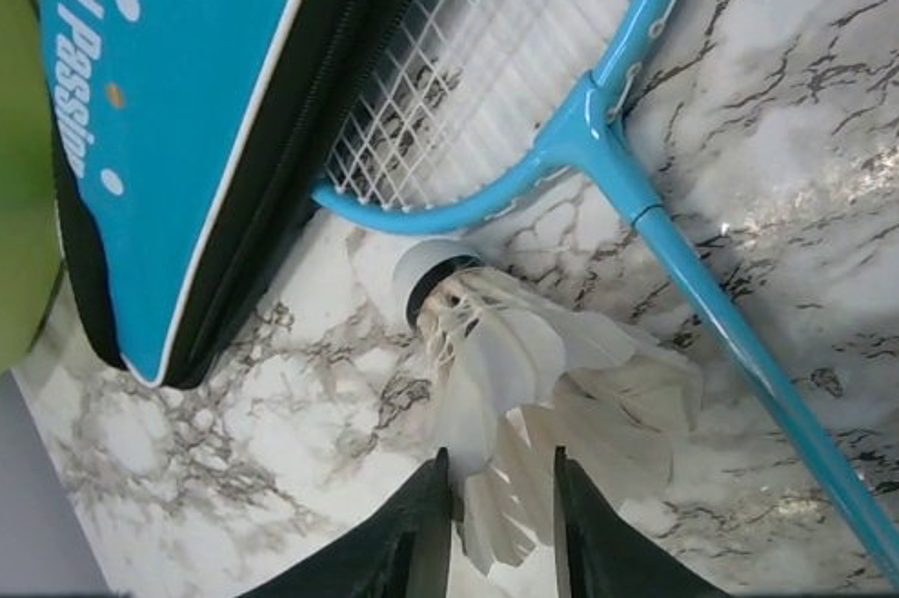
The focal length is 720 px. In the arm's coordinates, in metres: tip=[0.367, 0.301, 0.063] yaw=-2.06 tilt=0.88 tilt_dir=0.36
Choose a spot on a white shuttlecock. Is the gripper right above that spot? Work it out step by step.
White shuttlecock: pixel (526, 375)
Where the gripper would land: (501, 479)
Offset right in the image ≈ 0.007 m
Offset up in the image ≈ 0.024 m
Image right, in the arm's axes = (cos(yaw), sin(yaw)) = (cos(-2.06), sin(-2.06)) = (-0.470, -0.883)
Image up, in the arm's axes = (-sin(yaw), cos(yaw)) = (0.883, -0.470)
Move = offset right × image right + offset up × image up = 0.007 × (-0.470, -0.883) + 0.024 × (0.883, -0.470) = (0.018, -0.017) m
New position = tip + move = (0.367, 0.301) + (0.018, -0.017) = (0.385, 0.284) m
Length of the move = √(0.018² + (-0.017)²) = 0.025 m
Lined up (within 0.02 m)? 0.025 ≥ 0.02, so no
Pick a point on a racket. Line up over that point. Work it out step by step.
Racket: pixel (666, 251)
Where the gripper would land: (501, 479)
Offset right in the image ≈ 0.016 m
Offset up in the image ≈ 0.045 m
Image right, in the arm's axes = (cos(yaw), sin(yaw)) = (cos(-2.06), sin(-2.06)) = (-0.470, -0.883)
Image up, in the arm's axes = (-sin(yaw), cos(yaw)) = (0.883, -0.470)
Move = offset right × image right + offset up × image up = 0.016 × (-0.470, -0.883) + 0.045 × (0.883, -0.470) = (0.032, -0.035) m
New position = tip + move = (0.367, 0.301) + (0.032, -0.035) = (0.399, 0.266) m
Length of the move = √(0.032² + (-0.035)²) = 0.047 m
Lined up before moving (within 0.02 m)? 0.047 ≥ 0.02, so no
